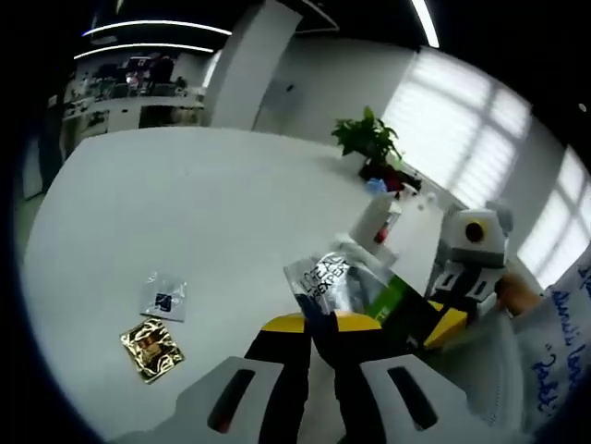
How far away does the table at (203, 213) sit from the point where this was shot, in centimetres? 33 centimetres.
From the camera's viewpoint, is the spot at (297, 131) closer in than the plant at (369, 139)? No.
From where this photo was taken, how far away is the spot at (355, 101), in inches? 83 inches.
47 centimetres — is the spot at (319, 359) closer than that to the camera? Yes.
